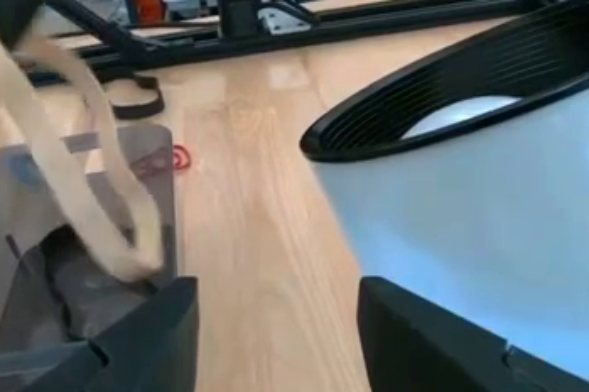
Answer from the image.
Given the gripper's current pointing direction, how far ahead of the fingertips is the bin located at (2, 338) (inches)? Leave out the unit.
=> 7.5
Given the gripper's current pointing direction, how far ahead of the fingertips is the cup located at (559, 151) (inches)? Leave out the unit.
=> 0.2
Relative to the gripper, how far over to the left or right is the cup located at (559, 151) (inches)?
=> 2.1 to the right
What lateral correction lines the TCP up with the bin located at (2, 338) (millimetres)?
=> 149 to the left
